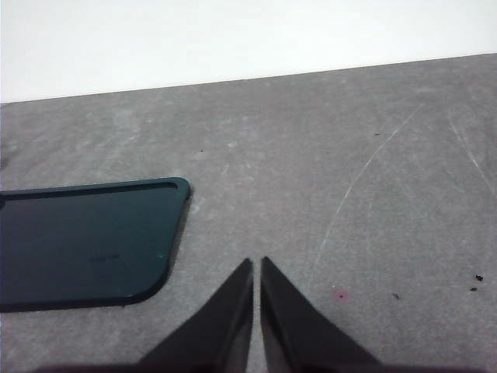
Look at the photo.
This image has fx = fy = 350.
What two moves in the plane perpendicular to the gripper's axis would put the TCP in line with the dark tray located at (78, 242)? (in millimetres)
161 mm to the left, then 92 mm down
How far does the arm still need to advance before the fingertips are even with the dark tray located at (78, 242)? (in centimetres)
~17.7 cm
